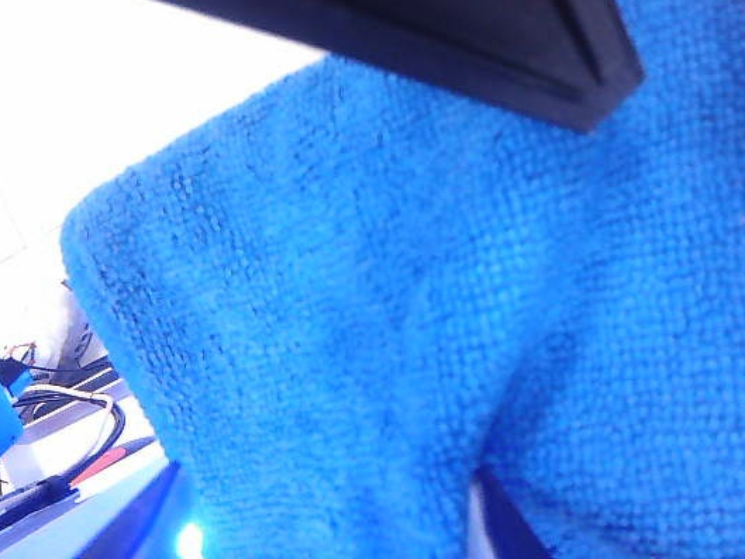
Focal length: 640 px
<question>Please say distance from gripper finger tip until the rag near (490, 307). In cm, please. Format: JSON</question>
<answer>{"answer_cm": 3.4}</answer>
